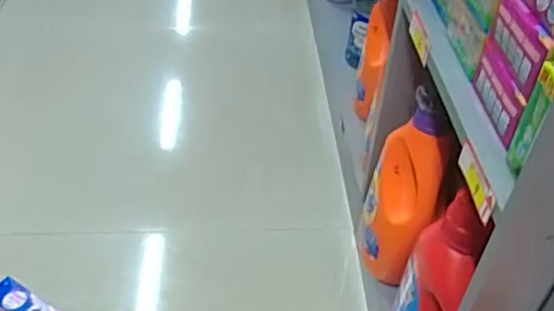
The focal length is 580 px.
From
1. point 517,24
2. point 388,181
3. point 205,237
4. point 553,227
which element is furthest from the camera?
point 205,237

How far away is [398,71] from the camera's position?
3.125ft

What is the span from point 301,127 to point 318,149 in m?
0.10

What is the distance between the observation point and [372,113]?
1064 millimetres

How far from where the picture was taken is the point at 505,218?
1.643 ft

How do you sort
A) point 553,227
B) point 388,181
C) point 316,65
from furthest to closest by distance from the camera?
point 316,65 > point 388,181 > point 553,227

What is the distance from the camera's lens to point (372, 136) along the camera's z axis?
41.93 inches

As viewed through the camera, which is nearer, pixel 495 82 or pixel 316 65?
pixel 495 82

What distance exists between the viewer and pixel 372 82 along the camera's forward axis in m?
1.15

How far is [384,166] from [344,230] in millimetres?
340

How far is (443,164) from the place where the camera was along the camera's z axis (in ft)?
2.56

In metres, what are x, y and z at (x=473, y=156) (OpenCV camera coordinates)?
(0.187, 0.001, 0.551)

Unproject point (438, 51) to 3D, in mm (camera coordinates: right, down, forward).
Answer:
(195, -126, 699)

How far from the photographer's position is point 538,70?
0.49m

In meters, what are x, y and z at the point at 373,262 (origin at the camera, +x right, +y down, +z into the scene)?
(0.154, 0.172, 0.924)

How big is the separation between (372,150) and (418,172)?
22.1cm

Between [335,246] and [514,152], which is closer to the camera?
[514,152]

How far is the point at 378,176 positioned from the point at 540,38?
17.24 inches

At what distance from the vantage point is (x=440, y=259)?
68.8cm

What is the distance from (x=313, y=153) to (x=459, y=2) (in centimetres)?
144.5

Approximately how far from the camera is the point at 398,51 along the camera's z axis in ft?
3.06

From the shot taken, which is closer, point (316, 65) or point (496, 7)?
point (496, 7)

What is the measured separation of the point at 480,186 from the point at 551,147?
0.09 meters
